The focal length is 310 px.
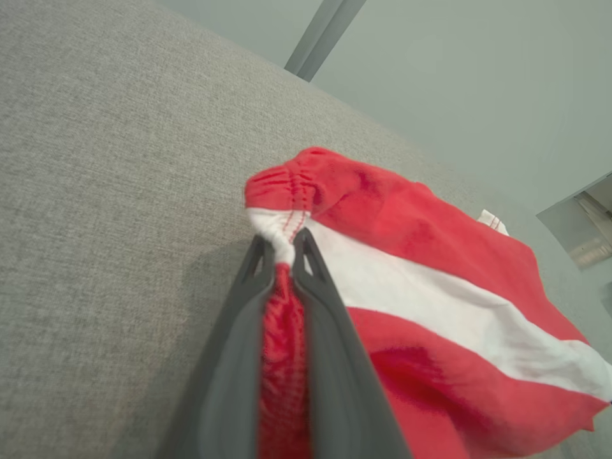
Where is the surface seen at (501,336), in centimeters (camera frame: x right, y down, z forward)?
(8.5, 4.7, 14.5)

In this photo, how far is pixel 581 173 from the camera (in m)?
0.97

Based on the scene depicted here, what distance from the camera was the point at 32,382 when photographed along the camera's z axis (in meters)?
0.08

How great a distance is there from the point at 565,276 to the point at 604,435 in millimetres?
226

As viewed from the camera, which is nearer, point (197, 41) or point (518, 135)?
point (197, 41)

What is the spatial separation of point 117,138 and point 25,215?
0.06 m

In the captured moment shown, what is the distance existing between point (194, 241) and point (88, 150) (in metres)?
0.06

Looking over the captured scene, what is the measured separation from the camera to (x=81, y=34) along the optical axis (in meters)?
0.17

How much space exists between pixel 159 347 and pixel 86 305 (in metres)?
0.03

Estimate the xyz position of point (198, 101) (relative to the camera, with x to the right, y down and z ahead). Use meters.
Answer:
(-0.069, -0.083, 0.192)

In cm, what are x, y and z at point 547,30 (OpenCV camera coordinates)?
(47.4, -39.1, 61.9)

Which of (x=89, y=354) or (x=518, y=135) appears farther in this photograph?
(x=518, y=135)

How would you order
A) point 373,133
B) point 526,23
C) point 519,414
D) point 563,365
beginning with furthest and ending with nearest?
point 526,23
point 373,133
point 563,365
point 519,414

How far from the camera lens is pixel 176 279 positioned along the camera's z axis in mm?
123

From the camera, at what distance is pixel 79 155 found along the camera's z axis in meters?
0.12

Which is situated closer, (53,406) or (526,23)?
(53,406)

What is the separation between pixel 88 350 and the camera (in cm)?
9.5

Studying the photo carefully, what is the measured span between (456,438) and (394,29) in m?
0.67

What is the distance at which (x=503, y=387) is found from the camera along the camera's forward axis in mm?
132

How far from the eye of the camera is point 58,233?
10.5 cm

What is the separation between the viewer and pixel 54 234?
104mm

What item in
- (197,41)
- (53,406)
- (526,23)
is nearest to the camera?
(53,406)
